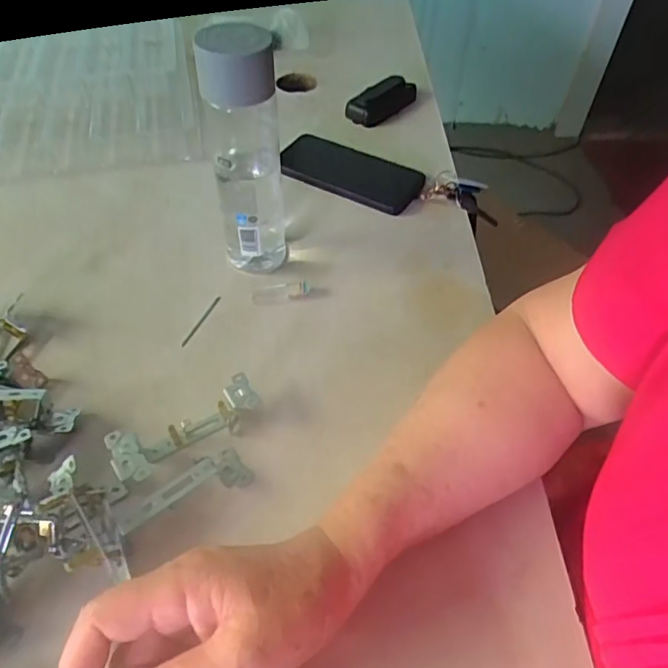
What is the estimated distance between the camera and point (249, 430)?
15.66 inches

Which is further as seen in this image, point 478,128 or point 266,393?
point 478,128

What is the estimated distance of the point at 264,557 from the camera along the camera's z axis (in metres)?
0.273

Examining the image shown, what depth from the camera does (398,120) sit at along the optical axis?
0.711 metres

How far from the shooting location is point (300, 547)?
283 millimetres

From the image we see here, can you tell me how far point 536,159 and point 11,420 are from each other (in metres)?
2.560

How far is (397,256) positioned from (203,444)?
256mm

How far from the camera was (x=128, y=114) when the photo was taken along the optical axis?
0.615 metres

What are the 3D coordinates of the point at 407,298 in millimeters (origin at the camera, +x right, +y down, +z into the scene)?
(68, -32, 491)

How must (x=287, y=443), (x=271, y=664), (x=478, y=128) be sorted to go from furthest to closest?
(x=478, y=128), (x=287, y=443), (x=271, y=664)

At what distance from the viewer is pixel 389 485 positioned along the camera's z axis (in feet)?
1.020

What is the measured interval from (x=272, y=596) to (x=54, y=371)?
27.8 cm

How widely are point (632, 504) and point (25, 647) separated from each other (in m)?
0.332

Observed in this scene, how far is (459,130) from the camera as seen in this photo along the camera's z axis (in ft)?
7.476

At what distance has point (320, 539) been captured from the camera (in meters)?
0.290

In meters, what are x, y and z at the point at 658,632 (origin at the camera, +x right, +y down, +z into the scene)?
(0.121, 0.111, 0.199)

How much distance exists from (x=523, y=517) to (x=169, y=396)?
274 mm

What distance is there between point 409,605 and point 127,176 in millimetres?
521

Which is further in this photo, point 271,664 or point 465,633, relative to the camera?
point 465,633

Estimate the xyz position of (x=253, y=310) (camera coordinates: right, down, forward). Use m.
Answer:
(-0.072, -0.021, 0.478)

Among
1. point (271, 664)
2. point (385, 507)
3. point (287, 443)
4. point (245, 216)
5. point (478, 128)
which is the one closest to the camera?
point (271, 664)

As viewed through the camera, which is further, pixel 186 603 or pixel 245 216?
pixel 245 216

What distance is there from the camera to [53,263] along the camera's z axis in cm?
50.3
